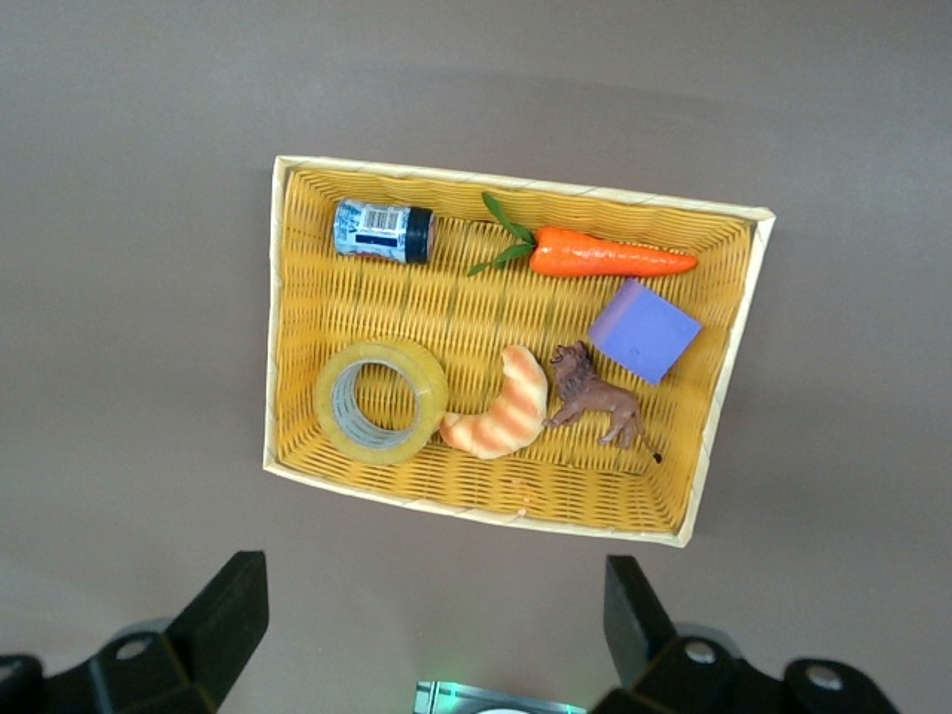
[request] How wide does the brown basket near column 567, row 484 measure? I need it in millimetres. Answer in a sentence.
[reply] Edge to edge, the brown basket near column 567, row 484 spans 374 mm.
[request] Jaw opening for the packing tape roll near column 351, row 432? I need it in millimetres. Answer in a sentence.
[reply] A grasp on the packing tape roll near column 351, row 432 requires a jaw opening of about 117 mm.
